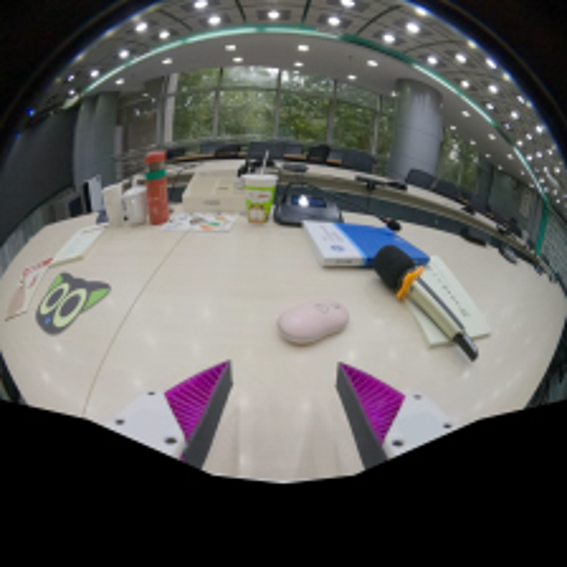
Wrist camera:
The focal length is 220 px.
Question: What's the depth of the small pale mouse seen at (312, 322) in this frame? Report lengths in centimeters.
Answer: 27 centimeters.

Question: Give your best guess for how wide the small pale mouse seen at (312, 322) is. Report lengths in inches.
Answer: 2 inches.

